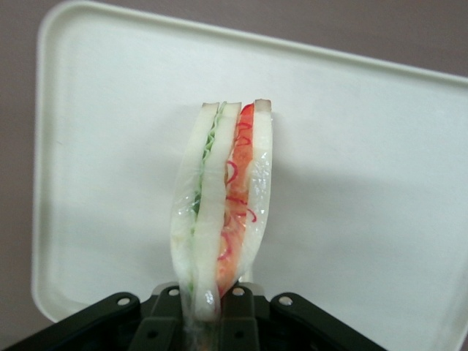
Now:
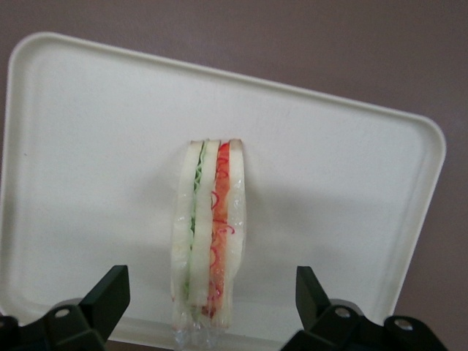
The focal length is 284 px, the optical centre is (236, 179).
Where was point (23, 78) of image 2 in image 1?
[54, 56]
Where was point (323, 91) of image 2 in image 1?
[400, 63]
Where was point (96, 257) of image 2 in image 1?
[136, 255]
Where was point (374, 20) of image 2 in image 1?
out of view
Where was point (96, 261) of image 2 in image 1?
[137, 258]
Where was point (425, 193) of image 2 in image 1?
out of view
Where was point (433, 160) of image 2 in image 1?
out of view
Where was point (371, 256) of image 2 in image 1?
[446, 256]
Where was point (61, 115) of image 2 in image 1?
[96, 98]
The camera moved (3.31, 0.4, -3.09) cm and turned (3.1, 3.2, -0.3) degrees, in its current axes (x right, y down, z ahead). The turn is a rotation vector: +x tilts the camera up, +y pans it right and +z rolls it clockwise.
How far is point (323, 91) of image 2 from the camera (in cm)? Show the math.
In image 1: (400, 63)
Lens distortion: small
With the camera's turn undone = (400, 63) rotated by (-3.1, -3.2, 0.3) degrees = (377, 84)
Parallax in x = 377 - 323 = 54 px
Pixels from centre = 377 - 236 = 141 px
Depth = (focal length × move right - pixels from centre × move ahead) / parallax = (284 × 3.31 - 141 × (-3.09)) / 54 = (940.04 - (-435.69)) / 54 = 1375.73 / 54 = 25.5 cm
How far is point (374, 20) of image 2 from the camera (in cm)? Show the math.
In image 1: out of view, so can't triangulate
Depth ≈ 24.1 cm
